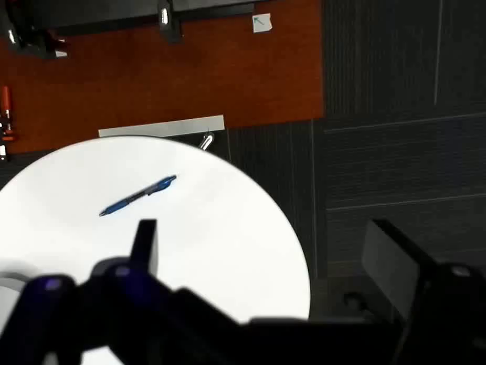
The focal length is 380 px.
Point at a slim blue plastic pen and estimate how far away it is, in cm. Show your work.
Pixel: (138, 196)
Endpoints: (99, 216), (176, 177)
Size in pixels = √((176 − 99)² + (216 − 177)²) = 86 px
Actual size ≈ 14.4 cm
Distance = focal length × actual size ÷ size in pixels = 380 × 14.4 ÷ 86 = 63.6 cm
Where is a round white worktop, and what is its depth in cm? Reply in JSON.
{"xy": [32, 220], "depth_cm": 63.7}
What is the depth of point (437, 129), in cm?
139.1
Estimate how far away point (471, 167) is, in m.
1.43
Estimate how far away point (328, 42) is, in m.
1.30
